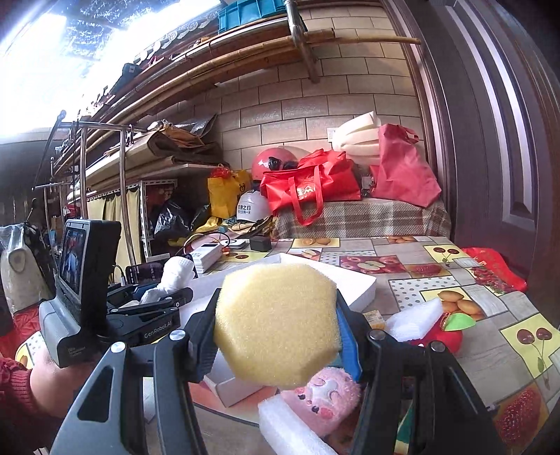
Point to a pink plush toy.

(323, 399)

